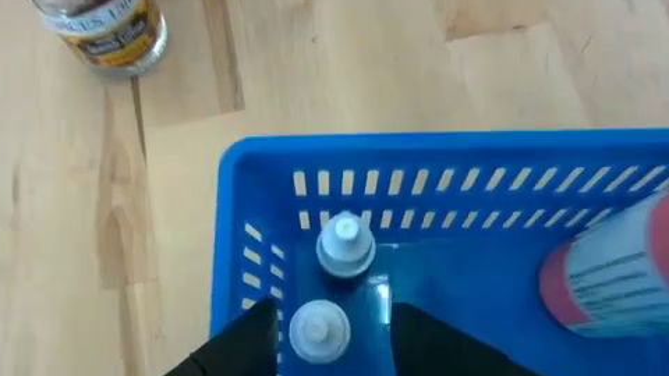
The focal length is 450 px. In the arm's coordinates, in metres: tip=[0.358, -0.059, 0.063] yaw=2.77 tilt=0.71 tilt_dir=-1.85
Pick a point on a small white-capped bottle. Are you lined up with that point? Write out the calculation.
Small white-capped bottle: pixel (347, 245)
Going straight down, the gripper lands at: (335, 326)
Gap right in the picture ~ 0.004 m
Gap up in the picture ~ 0.021 m
Picture right, in the arm's axes = (cos(yaw), sin(yaw)) = (cos(2.77), sin(2.77)) = (-0.932, 0.363)
Picture up, in the arm's axes = (-sin(yaw), cos(yaw)) = (-0.363, -0.932)
Move = gap right * picture right + gap up * picture up = 0.004 * (-0.932, 0.363) + 0.021 * (-0.363, -0.932) = (-0.011, -0.018) m
New position = tip + move = (0.358, -0.059) + (-0.011, -0.018) = (0.347, -0.077) m
Length of the move = sqrt((-0.011)**2 + (-0.018)**2) = 0.021 m
Lined up (within 0.02 m)? 0.021 >= 0.02, so no
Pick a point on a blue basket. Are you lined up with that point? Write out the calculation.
Blue basket: pixel (474, 201)
Going straight down, the gripper lands at: (335, 326)
Gap right in the picture ~ 0.045 m
Gap up in the picture ~ 0.039 m
Picture right, in the arm's axes = (cos(yaw), sin(yaw)) = (cos(2.77), sin(2.77)) = (-0.932, 0.363)
Picture up, in the arm's axes = (-sin(yaw), cos(yaw)) = (-0.363, -0.932)
Move = gap right * picture right + gap up * picture up = 0.045 * (-0.932, 0.363) + 0.039 * (-0.363, -0.932) = (-0.056, -0.020) m
New position = tip + move = (0.358, -0.059) + (-0.056, -0.020) = (0.302, -0.079) m
Length of the move = sqrt((-0.056)**2 + (-0.020)**2) = 0.059 m
Lined up (within 0.02 m)? 0.059 >= 0.02, so no
